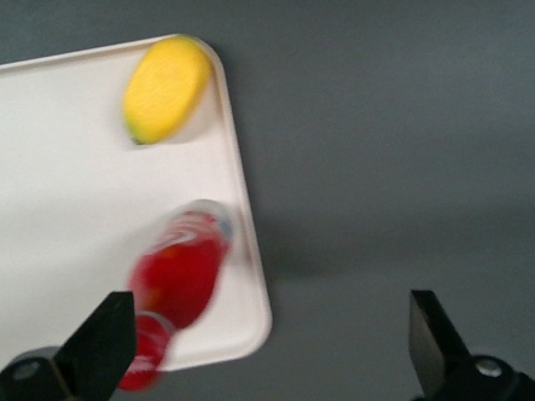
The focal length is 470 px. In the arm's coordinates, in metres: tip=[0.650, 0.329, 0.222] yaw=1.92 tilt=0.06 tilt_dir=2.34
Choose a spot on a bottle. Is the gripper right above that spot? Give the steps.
Bottle: pixel (174, 277)
Spot straight below the gripper: (270, 175)
Offset right in the picture ~ -0.053 m
Offset up in the picture ~ -0.033 m
Picture right, in the arm's axes = (cos(yaw), sin(yaw)) = (cos(1.92), sin(1.92)) = (-0.342, 0.940)
Picture up, in the arm's axes = (-sin(yaw), cos(yaw)) = (-0.940, -0.342)
Move = offset right * picture right + offset up * picture up = -0.053 * (-0.342, 0.940) + (-0.033) * (-0.940, -0.342) = (0.049, -0.039) m
New position = tip + move = (0.650, 0.329) + (0.049, -0.039) = (0.699, 0.290) m
Distance to move = sqrt(0.049**2 + (-0.039)**2) = 0.063 m
Lined up (within 0.02 m)? 0.063 >= 0.02, so no
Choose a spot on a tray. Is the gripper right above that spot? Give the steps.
Tray: pixel (34, 202)
Spot straight below the gripper: (270, 175)
Offset right in the picture ~ -0.195 m
Offset up in the picture ~ -0.017 m
Picture right, in the arm's axes = (cos(yaw), sin(yaw)) = (cos(1.92), sin(1.92)) = (-0.342, 0.940)
Picture up, in the arm's axes = (-sin(yaw), cos(yaw)) = (-0.940, -0.342)
Move = offset right * picture right + offset up * picture up = -0.195 * (-0.342, 0.940) + (-0.017) * (-0.940, -0.342) = (0.083, -0.177) m
New position = tip + move = (0.650, 0.329) + (0.083, -0.177) = (0.733, 0.152) m
Distance to move = sqrt(0.083**2 + (-0.177)**2) = 0.195 m
Lined up (within 0.02 m)? 0.195 >= 0.02, so no
